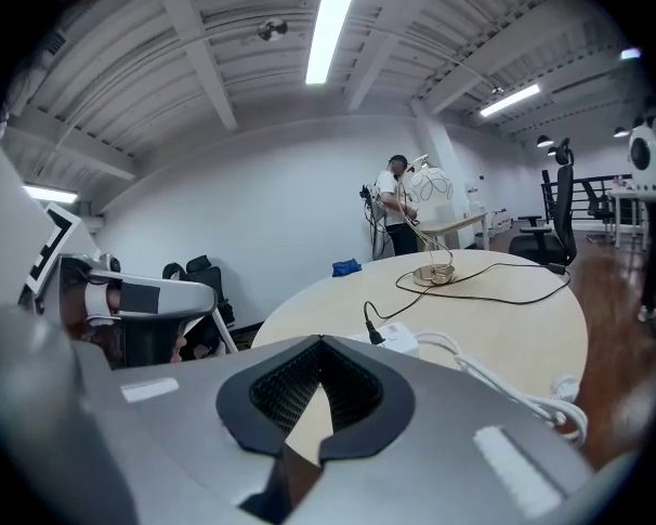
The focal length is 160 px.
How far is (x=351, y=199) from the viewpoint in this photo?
193.3cm

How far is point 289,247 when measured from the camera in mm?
1878

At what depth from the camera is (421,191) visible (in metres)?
0.39

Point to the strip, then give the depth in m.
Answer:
(403, 338), 0.260 m

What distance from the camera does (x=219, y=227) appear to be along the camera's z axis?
168.3 centimetres

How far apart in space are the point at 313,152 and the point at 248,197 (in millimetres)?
955

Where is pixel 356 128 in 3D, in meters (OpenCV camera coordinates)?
(0.391, -1.799, 1.804)

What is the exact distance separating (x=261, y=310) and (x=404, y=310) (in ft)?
6.23

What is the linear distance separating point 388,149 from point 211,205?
94.71 inches

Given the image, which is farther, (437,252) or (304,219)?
(304,219)

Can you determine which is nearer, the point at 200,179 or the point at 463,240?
the point at 200,179

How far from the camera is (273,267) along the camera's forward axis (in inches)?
73.84

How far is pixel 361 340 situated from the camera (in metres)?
0.29

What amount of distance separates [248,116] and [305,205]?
4.656 ft

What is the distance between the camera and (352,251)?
2.03 meters

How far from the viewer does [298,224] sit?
73.16 inches

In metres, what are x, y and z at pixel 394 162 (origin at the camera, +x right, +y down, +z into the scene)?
(0.650, -0.966, 1.378)
